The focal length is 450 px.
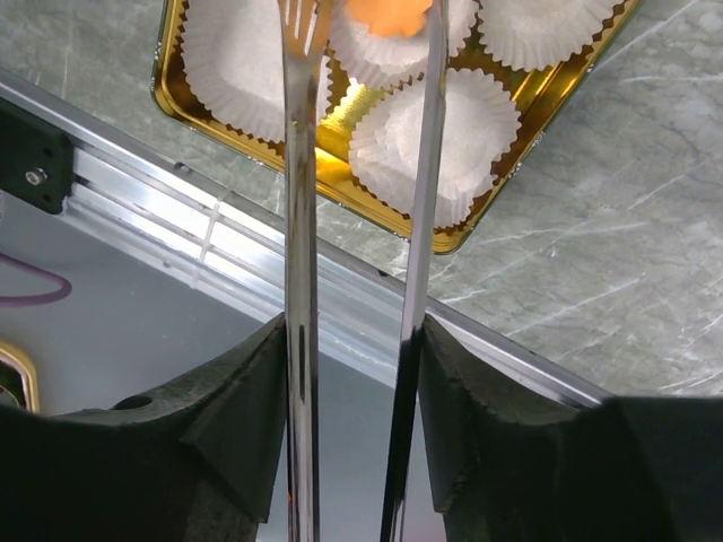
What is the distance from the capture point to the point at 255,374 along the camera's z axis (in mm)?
100

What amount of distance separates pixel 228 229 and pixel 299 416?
21.2 cm

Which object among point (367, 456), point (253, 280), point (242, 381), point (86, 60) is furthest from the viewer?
point (367, 456)

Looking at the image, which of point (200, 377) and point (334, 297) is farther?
point (334, 297)

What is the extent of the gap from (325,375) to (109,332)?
21.0 centimetres

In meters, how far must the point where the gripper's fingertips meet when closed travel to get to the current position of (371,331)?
0.196

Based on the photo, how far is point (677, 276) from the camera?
0.875ft

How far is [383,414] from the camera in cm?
39.6

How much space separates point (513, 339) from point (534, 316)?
26 mm

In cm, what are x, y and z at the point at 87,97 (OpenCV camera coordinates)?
(-18.0, -10.9, 28.0)

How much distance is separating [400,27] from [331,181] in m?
0.083

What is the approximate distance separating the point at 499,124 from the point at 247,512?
0.626 feet

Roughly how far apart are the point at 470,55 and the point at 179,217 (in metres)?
0.227

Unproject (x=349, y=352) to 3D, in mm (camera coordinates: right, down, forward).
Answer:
(-16, 68, 360)

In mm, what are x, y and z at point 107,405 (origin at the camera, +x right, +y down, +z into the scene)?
(-291, 152, 489)

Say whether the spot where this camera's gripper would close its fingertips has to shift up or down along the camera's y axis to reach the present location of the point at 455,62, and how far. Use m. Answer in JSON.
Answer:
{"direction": "up", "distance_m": 0.111}

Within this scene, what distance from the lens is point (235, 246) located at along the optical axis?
32.3cm

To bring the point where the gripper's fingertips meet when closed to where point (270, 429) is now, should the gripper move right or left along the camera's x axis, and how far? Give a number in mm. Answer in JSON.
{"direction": "left", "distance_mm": 20}

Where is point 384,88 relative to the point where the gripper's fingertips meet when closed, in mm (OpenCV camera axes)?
(13, -106, 67)

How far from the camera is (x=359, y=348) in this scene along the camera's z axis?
1.165ft

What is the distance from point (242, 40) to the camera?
8.74 inches

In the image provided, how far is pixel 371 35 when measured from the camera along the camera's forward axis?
0.688 ft

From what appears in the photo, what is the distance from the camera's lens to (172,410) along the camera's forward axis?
7.1 cm

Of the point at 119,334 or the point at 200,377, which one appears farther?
the point at 119,334

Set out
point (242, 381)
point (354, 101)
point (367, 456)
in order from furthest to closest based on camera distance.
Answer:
point (367, 456)
point (354, 101)
point (242, 381)

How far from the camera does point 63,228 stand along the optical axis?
0.347m

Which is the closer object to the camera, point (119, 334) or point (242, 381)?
point (242, 381)
